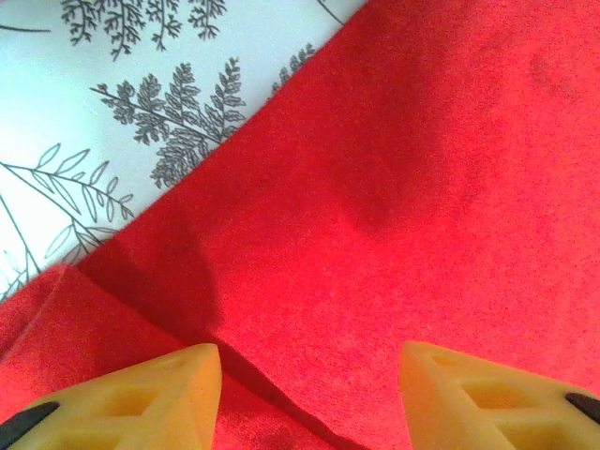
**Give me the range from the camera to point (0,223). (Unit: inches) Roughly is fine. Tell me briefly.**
Point (0,223) has a depth from the camera of 3 inches.

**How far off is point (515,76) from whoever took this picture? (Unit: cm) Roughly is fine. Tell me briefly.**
Point (515,76) appears at a camera distance of 12 centimeters.

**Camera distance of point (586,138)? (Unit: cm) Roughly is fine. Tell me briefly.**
The camera is separated from point (586,138) by 15 centimeters.

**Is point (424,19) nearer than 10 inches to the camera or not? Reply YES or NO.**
YES

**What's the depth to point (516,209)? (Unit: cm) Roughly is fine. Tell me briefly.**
Point (516,209) has a depth from the camera of 14 centimeters.

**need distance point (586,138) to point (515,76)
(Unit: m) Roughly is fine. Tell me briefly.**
As the crow flies, point (586,138) to point (515,76) is 0.05 meters.

